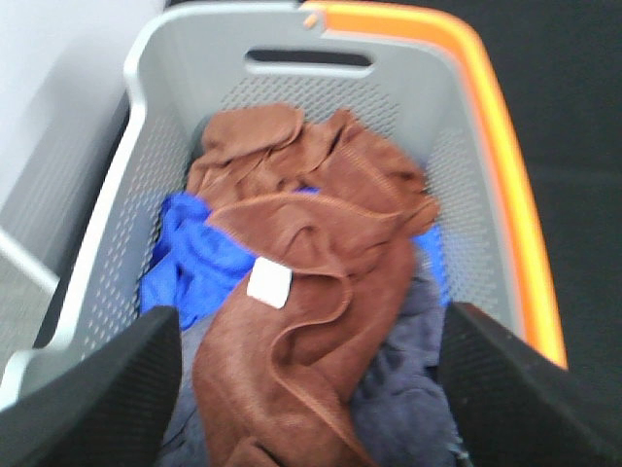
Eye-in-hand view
- Cam view up-or-down from the tool axis for the grey basket at <195, 58>: up
- the grey basket at <195, 58> sideways distance from gripper: 9.5cm to the left
- fingertips to the dark grey cloth at <408, 390>: 7.0cm to the right, 15.9cm down, 16.3cm forward
- required lateral move for the blue cloth at <190, 257>: left
- finger-to-towel at <321, 244> gap: 24.0cm
- the blue cloth at <190, 257> depth along approach from the jaw tips: 25.0cm
